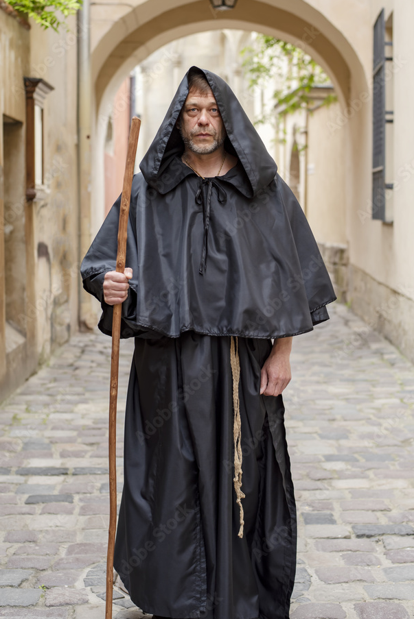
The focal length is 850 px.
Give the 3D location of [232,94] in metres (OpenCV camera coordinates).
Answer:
(0.09, -0.75, 2.97)

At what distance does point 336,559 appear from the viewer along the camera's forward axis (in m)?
3.71

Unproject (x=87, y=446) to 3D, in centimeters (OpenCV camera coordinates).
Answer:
(-78, 89, 554)

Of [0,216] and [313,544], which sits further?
[0,216]

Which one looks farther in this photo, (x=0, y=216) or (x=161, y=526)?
(x=0, y=216)

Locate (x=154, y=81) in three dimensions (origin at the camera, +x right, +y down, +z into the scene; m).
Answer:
(-2.17, -9.39, 35.15)

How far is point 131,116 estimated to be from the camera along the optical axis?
2333 cm

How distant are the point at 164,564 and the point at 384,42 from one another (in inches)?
309

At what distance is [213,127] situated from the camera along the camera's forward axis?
9.66ft

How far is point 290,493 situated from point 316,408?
12.0ft

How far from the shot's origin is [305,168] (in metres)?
20.2

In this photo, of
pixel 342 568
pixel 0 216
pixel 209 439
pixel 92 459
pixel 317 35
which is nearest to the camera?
pixel 209 439

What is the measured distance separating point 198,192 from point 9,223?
4.95 metres

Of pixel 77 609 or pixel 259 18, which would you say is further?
pixel 259 18

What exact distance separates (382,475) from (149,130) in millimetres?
30848

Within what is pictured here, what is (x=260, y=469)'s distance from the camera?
10.1 feet

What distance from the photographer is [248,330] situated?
2.91m

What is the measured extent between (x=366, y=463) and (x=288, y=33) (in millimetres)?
8245

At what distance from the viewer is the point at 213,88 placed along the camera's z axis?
2.91 m

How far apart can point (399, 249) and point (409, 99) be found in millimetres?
1554

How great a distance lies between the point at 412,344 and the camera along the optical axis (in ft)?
27.5

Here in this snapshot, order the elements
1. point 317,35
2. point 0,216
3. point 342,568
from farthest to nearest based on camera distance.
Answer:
point 317,35 > point 0,216 > point 342,568

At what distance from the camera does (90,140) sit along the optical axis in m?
10.9
